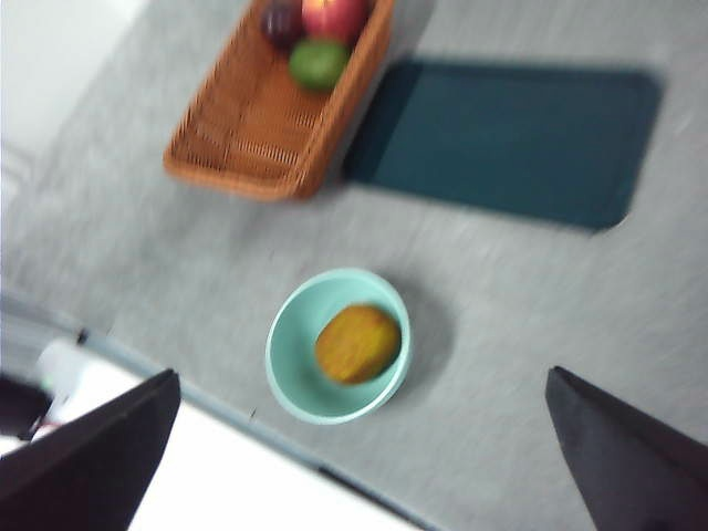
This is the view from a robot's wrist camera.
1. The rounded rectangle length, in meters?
I'd guess 0.262 m.
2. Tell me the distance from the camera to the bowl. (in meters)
About 0.413 m.
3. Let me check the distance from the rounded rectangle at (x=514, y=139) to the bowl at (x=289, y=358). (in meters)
That's roughly 0.277 m.
